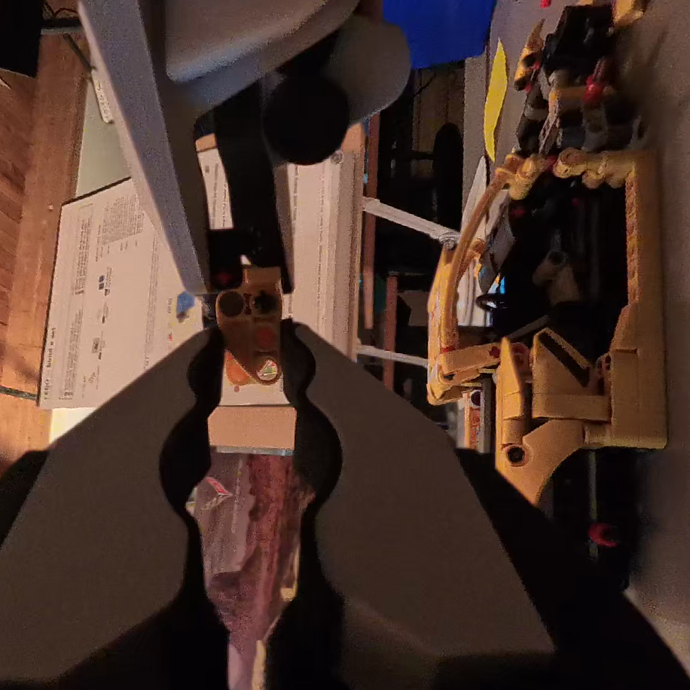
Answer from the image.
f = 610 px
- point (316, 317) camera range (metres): 0.565
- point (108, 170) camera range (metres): 4.461
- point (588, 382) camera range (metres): 0.216
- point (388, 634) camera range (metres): 0.067
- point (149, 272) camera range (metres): 0.684
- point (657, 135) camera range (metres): 0.233
